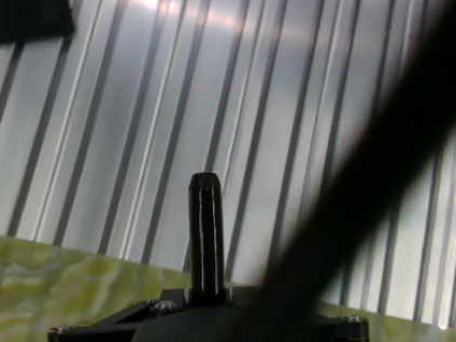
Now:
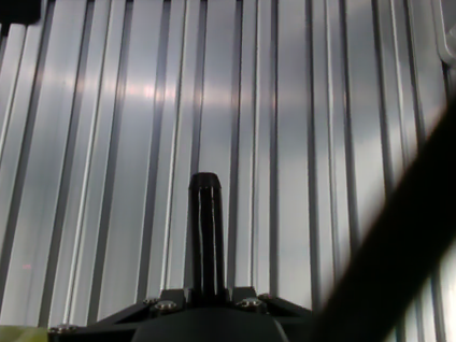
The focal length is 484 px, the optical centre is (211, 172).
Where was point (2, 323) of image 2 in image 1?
[65, 245]
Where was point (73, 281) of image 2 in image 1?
[134, 215]
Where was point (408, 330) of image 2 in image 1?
[426, 306]
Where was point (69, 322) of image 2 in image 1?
[126, 251]
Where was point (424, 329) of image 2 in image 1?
[440, 307]
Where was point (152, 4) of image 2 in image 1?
out of view
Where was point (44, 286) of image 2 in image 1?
[107, 216]
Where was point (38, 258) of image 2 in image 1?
[103, 189]
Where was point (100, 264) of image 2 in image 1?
[159, 203]
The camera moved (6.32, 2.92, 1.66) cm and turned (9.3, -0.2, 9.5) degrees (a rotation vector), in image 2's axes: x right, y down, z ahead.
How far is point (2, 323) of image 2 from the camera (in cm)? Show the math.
Same point in image 1: (65, 245)
Lens distortion: small
Without the rotation = (65, 245) rotated by (-9.3, 0.2, -9.5) degrees = (82, 352)
Disparity in x = 82 - 2 = 80 px
Pixels from centre = 82 - 211 = -129 px
Depth = (focal length * move right - pixels from centre * move ahead) / disparity = (484 * 6.32 - (-129) * 1.66) / 80 = (3058.88 - (-214.14)) / 80 = 3273.02 / 80 = 40.9 cm
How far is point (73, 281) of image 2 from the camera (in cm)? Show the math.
Same point in image 1: (134, 215)
Lens distortion: small
Without the rotation = (134, 215) rotated by (-9.3, 0.2, -9.5) degrees = (148, 308)
Disparity in x = 148 - 73 = 75 px
Pixels from centre = 148 - 211 = -63 px
Depth = (focal length * move right - pixels from centre * move ahead) / disparity = (484 * 6.32 - (-63) * 1.66) / 75 = (3058.88 - (-104.58)) / 75 = 3163.46 / 75 = 42.2 cm
